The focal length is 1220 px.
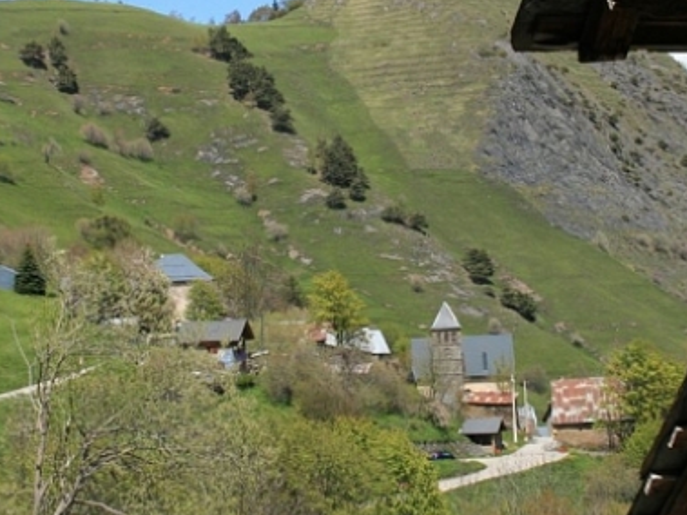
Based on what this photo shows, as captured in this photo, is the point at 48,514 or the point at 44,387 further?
the point at 48,514

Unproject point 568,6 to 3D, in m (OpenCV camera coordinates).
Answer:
(0.63, -0.70, 3.37)

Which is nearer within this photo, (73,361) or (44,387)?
(44,387)

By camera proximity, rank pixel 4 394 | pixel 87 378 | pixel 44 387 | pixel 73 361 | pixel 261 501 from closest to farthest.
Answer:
1. pixel 44 387
2. pixel 73 361
3. pixel 87 378
4. pixel 261 501
5. pixel 4 394

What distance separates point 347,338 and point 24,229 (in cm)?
2168

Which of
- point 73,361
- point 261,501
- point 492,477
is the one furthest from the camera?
point 492,477

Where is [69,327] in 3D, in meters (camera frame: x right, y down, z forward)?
(-4.69, 1.19, 21.18)

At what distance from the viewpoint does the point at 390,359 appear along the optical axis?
3069 inches

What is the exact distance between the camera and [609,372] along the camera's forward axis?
73.3m

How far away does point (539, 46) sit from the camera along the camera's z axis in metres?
3.57

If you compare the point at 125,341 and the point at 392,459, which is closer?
the point at 125,341

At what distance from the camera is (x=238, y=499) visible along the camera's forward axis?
110ft

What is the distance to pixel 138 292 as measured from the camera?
30777 mm

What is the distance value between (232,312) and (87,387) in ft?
163

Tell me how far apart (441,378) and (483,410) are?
3467mm

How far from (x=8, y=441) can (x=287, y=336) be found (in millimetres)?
43138

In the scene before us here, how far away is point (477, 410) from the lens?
261 ft

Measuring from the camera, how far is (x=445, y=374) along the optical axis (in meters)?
80.1

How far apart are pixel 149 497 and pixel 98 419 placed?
97.7 inches

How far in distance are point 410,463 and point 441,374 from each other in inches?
1358

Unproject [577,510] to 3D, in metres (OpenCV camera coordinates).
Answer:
(10.11, 10.89, 53.11)

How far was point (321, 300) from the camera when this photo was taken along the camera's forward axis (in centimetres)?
7884

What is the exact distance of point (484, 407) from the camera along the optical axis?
79842 millimetres
